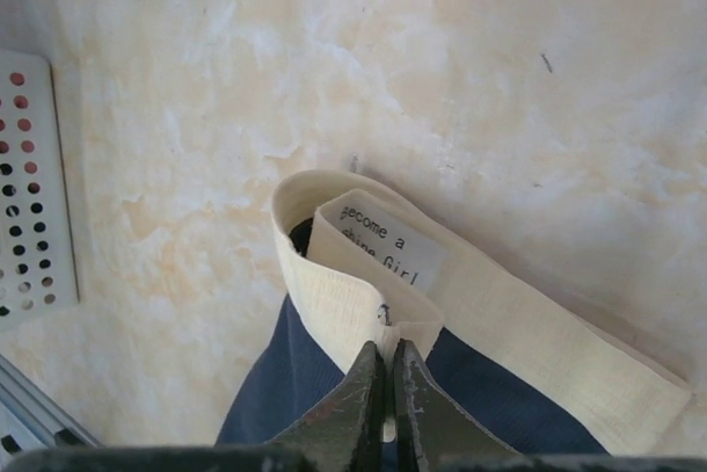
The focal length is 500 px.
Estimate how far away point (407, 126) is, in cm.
20.0
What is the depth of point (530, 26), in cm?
16.5
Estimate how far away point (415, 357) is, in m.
0.13
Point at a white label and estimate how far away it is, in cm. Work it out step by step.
Position in the image: (400, 248)
Opposite edges: (333, 200), (437, 274)
Size in the image = sqrt((437 - 333)**2 + (274 - 200)**2) = 128 px
True size ~ 4.9 cm
Depth = focal length * true size / size in the image = 500 * 4.9 / 128 = 19.1 cm
